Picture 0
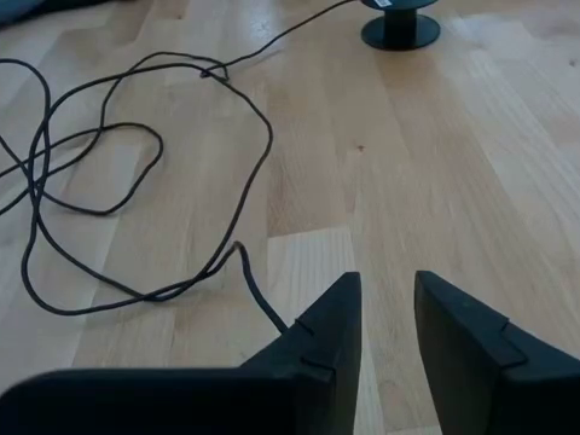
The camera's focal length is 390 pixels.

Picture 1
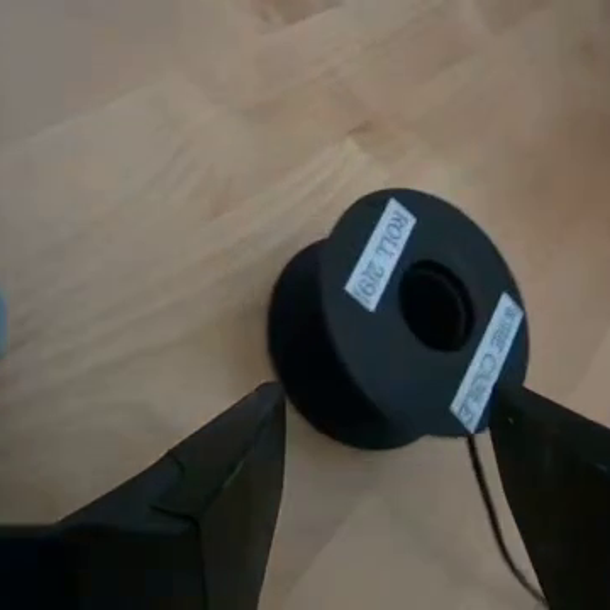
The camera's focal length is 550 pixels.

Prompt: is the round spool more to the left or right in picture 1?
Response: right

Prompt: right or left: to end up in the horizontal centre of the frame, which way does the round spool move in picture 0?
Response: left

